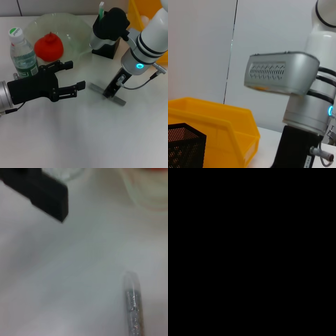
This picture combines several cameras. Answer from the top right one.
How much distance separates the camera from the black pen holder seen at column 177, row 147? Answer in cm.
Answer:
29.8
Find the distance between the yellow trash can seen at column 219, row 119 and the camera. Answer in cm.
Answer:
39.9
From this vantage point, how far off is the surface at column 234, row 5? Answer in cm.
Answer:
81.8
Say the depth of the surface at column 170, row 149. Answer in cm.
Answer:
29.2
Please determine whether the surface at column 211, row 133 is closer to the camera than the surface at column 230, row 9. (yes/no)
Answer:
yes
